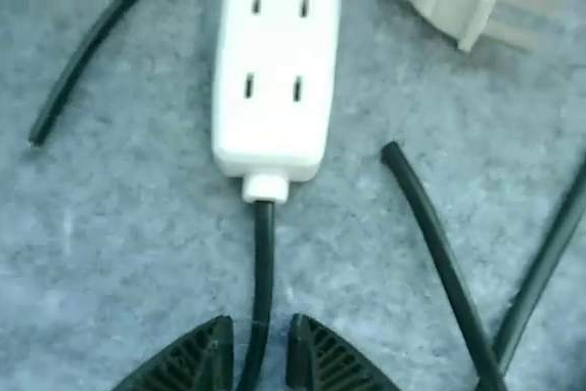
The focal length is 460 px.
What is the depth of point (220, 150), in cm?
12.7
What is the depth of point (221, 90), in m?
0.13
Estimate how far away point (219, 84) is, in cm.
13.0
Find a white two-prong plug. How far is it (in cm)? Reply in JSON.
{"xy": [464, 19], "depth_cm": 14.7}
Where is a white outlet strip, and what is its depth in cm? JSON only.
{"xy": [270, 92], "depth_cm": 12.9}
